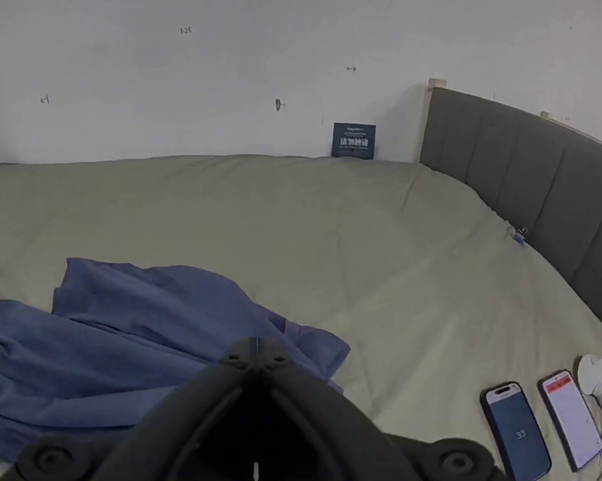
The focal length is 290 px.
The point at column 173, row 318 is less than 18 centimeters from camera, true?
No
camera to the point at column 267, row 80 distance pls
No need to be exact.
95 centimeters
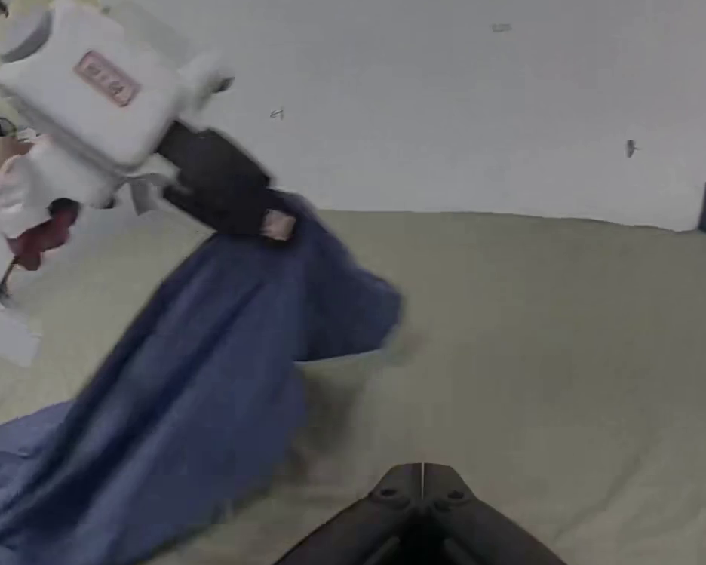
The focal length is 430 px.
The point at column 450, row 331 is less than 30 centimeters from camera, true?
No
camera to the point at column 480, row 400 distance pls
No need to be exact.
43 centimeters
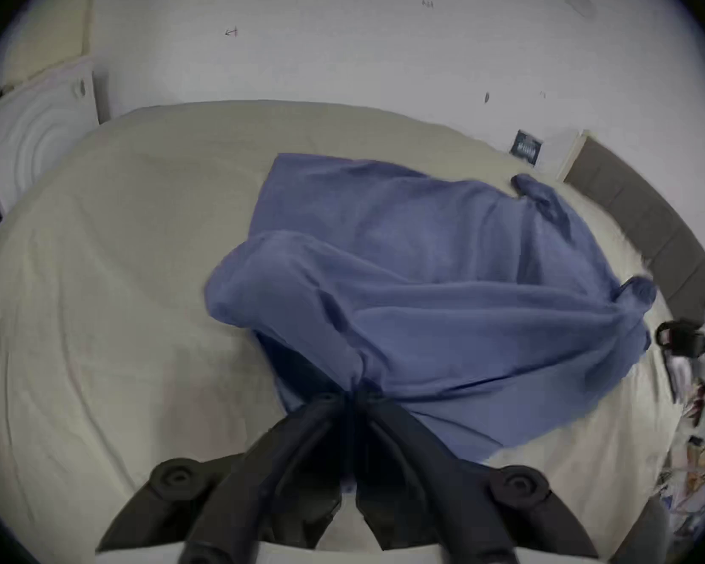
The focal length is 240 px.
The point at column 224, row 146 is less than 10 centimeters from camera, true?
No
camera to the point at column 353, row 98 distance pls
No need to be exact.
70 centimeters
